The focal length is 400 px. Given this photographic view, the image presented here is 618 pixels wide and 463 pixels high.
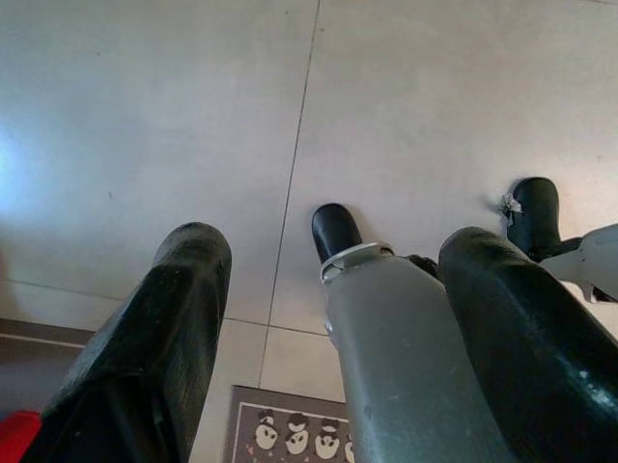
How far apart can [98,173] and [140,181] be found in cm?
6.7

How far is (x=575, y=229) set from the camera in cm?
60.3

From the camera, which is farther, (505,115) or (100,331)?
(505,115)

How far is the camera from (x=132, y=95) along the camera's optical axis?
602 millimetres

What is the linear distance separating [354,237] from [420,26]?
330 millimetres

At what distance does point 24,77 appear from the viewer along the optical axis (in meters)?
0.606

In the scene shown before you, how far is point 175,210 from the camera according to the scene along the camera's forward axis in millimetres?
618

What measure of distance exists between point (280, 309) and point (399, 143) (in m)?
0.319

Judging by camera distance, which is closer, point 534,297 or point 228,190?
point 534,297

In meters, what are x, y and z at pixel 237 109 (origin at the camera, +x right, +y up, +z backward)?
(-0.115, 0.181, -0.600)

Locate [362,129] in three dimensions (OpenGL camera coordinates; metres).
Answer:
(0.076, 0.150, -0.599)

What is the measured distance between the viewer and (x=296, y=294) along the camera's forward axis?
2.067ft

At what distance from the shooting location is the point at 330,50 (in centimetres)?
59.0

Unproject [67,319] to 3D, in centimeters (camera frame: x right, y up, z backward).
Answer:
(-40.3, -15.0, -64.2)

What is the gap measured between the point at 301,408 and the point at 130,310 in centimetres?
65.1

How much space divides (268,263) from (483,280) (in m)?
0.560

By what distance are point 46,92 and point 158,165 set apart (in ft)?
0.674

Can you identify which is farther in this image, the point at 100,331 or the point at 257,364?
the point at 257,364

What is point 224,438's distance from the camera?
0.659 meters

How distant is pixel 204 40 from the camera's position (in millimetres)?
593

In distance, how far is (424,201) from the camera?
1.989 feet
